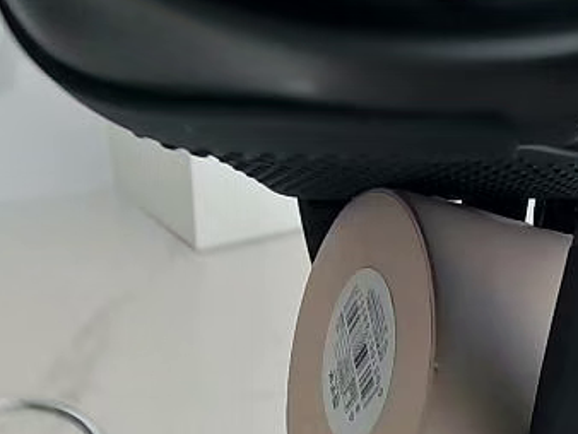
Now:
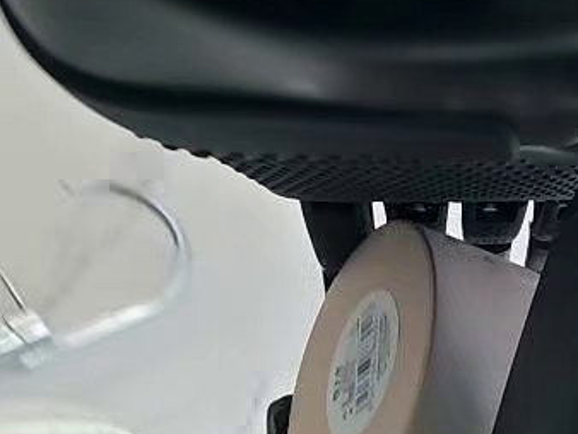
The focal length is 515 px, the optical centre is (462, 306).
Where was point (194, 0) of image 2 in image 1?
on the gripper
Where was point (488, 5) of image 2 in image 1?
on the gripper
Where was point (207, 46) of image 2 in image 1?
on the gripper
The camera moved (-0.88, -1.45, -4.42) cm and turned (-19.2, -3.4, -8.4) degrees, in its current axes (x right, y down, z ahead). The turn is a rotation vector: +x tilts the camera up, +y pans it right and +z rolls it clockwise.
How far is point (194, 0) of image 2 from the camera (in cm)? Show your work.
In image 1: it moves with the camera, so can't triangulate
Estimated depth ~ 4.7 cm
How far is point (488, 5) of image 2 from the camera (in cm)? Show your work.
In image 1: it moves with the camera, so can't triangulate
Estimated depth ~ 4.7 cm
